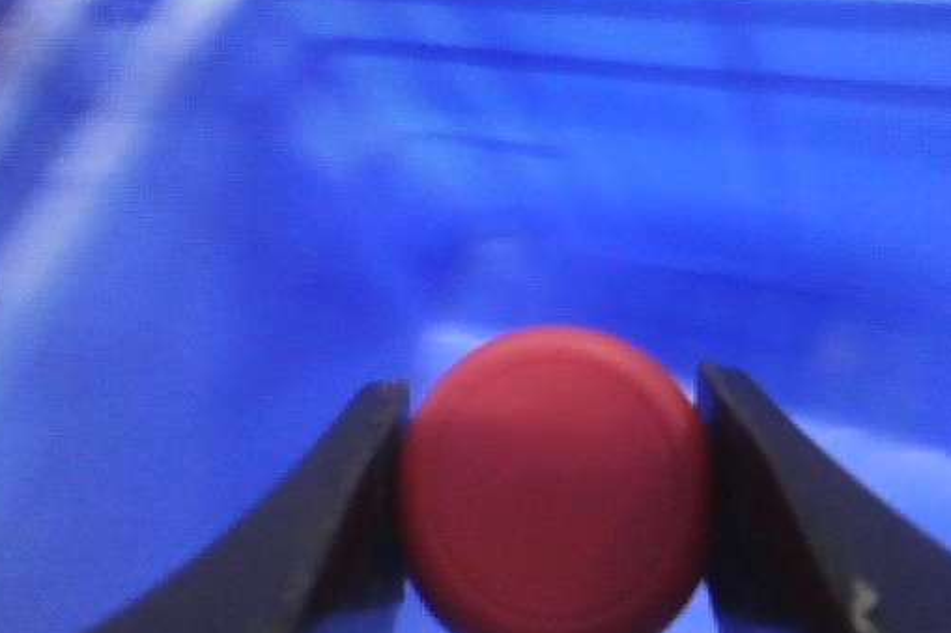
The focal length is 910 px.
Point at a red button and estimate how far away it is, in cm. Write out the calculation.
Pixel: (555, 465)
Endpoints: (400, 494), (710, 494)
Size in pixels = 710 - 400 = 310 px
Physical size ≈ 3.3 cm
Distance from the camera = focal length × physical size / size in pixels = 910 × 3.3 / 310 = 9.7 cm
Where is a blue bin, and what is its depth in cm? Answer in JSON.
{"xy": [830, 167], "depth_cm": 21.1}
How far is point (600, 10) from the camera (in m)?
0.185
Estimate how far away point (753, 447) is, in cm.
9.2
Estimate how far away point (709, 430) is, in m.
0.104
